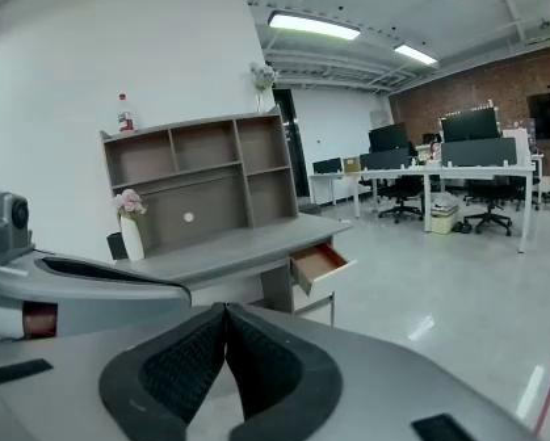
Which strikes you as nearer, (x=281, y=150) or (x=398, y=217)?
(x=281, y=150)

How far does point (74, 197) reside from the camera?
0.663 meters

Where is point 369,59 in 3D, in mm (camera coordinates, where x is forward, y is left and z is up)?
(3179, -2036, 3054)

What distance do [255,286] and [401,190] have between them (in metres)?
2.761

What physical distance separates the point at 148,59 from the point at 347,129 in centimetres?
463.5

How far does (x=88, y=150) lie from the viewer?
0.664 meters

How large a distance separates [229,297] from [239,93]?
113.2cm

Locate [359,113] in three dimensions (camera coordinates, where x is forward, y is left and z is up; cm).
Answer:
(454.1, -218.6, 257.7)

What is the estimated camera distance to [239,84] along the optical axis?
94.2 centimetres

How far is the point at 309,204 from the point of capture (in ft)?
13.586

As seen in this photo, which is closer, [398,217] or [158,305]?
[158,305]

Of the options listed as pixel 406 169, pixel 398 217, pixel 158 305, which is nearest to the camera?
pixel 158 305

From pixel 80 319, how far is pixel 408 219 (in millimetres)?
3497

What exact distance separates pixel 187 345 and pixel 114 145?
99.9 centimetres

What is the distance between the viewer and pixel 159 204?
2.888 feet

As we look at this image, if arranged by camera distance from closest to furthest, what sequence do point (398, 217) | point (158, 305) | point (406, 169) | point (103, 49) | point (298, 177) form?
point (158, 305)
point (103, 49)
point (406, 169)
point (398, 217)
point (298, 177)

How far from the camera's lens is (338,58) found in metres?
2.906

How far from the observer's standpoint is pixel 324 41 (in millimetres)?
2487

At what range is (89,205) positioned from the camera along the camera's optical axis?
707 millimetres

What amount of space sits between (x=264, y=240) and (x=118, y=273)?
2.350 ft

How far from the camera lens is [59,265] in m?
0.071

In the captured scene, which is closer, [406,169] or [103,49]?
[103,49]

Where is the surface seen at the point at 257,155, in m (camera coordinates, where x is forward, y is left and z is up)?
(1.056, 0.086, 0.357)
